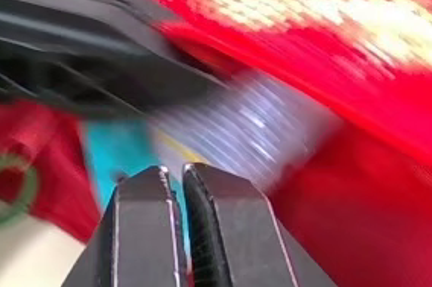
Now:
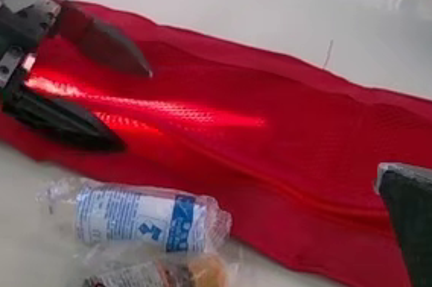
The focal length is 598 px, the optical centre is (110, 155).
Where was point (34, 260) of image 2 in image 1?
out of view
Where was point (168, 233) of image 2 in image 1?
out of view
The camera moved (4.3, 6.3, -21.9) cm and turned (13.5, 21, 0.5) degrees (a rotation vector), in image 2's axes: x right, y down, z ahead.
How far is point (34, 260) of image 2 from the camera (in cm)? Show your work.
Match in image 1: out of view, so can't triangulate
Estimated depth ≈ 29.4 cm
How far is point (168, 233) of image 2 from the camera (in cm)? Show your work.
Match in image 1: out of view, so can't triangulate
Estimated depth ≈ 28.1 cm
